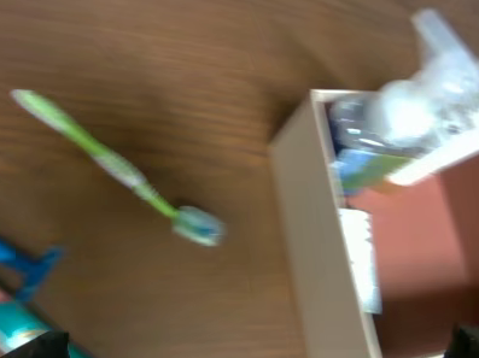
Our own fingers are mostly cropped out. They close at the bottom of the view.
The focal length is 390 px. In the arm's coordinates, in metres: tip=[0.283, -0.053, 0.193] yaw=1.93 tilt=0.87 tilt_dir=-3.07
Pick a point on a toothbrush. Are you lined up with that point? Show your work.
Toothbrush: at (194, 223)
Where the gripper would land if lowered straight down: (155, 354)
Error right in the image ≈ 0.019 m
Error up in the image ≈ 0.092 m
Image right, in the arm's axes = (cos(yaw), sin(yaw)) = (cos(1.93), sin(1.93)) = (-0.352, 0.936)
Image up, in the arm's axes = (-sin(yaw), cos(yaw)) = (-0.936, -0.352)
Move = error right * image right + error up * image up = 0.019 * (-0.352, 0.936) + 0.092 * (-0.936, -0.352) = (-0.093, -0.015) m
Goal = tip + move = (0.283, -0.053) + (-0.093, -0.015) = (0.190, -0.068) m
Length of the move = sqrt((-0.093)^2 + (-0.015)^2) = 0.094 m
Lined up (within 0.02 m)? 0.094 >= 0.02, so no
